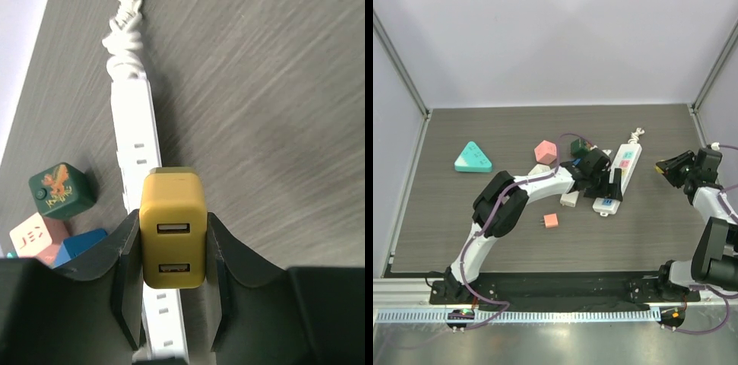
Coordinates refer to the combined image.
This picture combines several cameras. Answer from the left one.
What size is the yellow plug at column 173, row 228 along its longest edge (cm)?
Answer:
From one end to the other, the yellow plug at column 173, row 228 is roughly 5.5 centimetres.
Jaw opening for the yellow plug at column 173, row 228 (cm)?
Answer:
The width across the yellow plug at column 173, row 228 works out to 2.6 centimetres.
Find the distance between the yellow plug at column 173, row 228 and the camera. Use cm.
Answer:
The z-distance from the camera to the yellow plug at column 173, row 228 is 11.8 centimetres.
